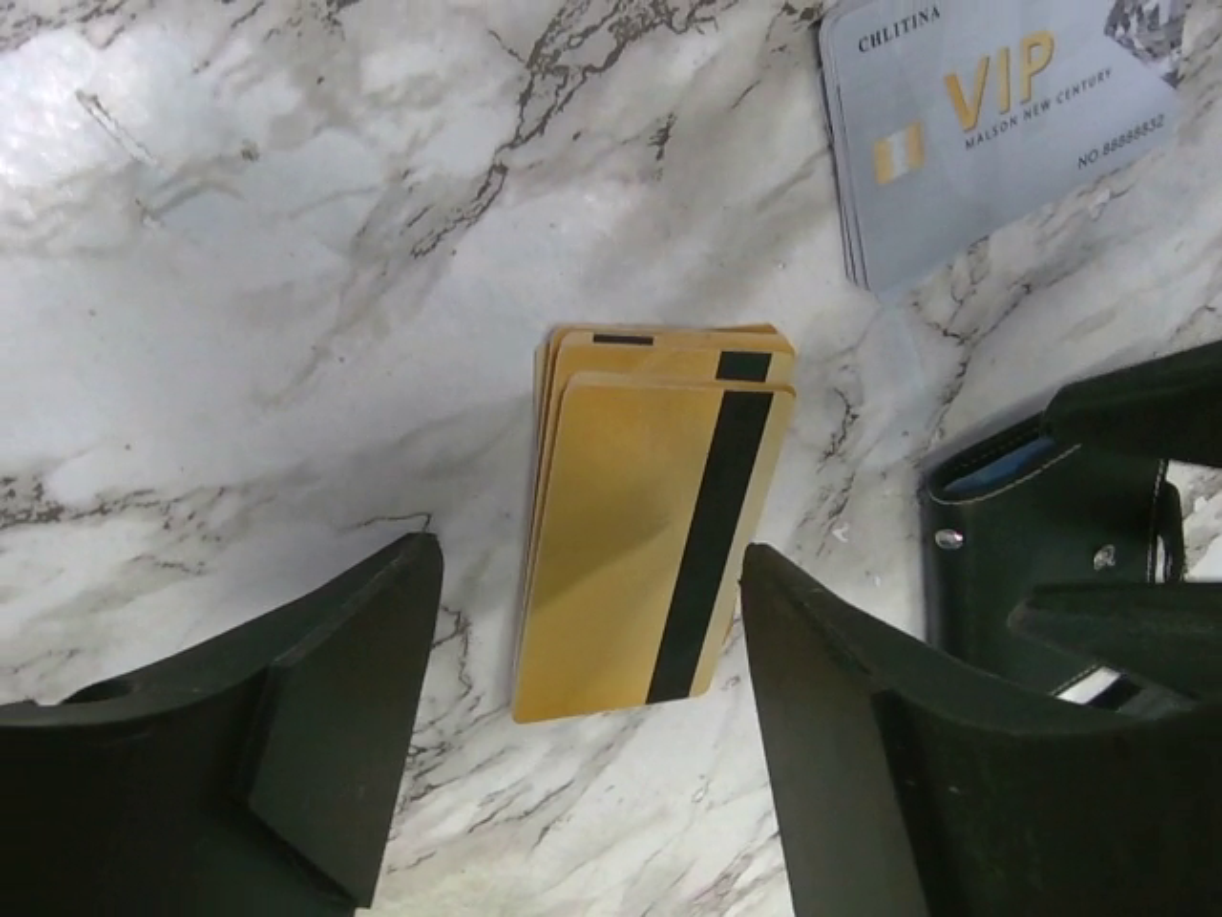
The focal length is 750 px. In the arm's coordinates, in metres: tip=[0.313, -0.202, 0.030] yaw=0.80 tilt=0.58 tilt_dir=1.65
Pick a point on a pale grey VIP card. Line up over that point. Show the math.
Pale grey VIP card: at (982, 106)
Going straight down, the gripper lands at: (567, 537)
Error right in the image ≈ 0.089 m
Error up in the image ≈ 0.082 m
Image right, in the arm's axes = (cos(yaw), sin(yaw)) = (cos(0.80), sin(0.80)) = (0.697, 0.717)
Image up, in the arm's axes = (-sin(yaw), cos(yaw)) = (-0.717, 0.697)
Move = error right * image right + error up * image up = 0.089 * (0.697, 0.717) + 0.082 * (-0.717, 0.697) = (0.003, 0.121) m
New position = tip + move = (0.313, -0.202) + (0.003, 0.121) = (0.316, -0.081) m
Distance to move = sqrt(0.003^2 + 0.121^2) = 0.121 m
Lined up to begin with (within 0.02 m)? 0.121 >= 0.02, so no
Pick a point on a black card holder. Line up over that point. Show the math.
Black card holder: at (1024, 511)
Going straight down, the gripper lands at: (567, 537)
Error right in the image ≈ 0.124 m
Error up in the image ≈ -0.016 m (measured in the arm's xy plane; from this camera angle, the point appears above the landing spot)
Image right, in the arm's axes = (cos(yaw), sin(yaw)) = (cos(0.80), sin(0.80)) = (0.697, 0.717)
Image up, in the arm's axes = (-sin(yaw), cos(yaw)) = (-0.717, 0.697)
Move = error right * image right + error up * image up = 0.124 * (0.697, 0.717) + (-0.016) * (-0.717, 0.697) = (0.098, 0.078) m
New position = tip + move = (0.313, -0.202) + (0.098, 0.078) = (0.411, -0.124) m
Distance to move = sqrt(0.098^2 + 0.078^2) = 0.125 m
Lined up to begin with (within 0.02 m)? 0.125 >= 0.02, so no
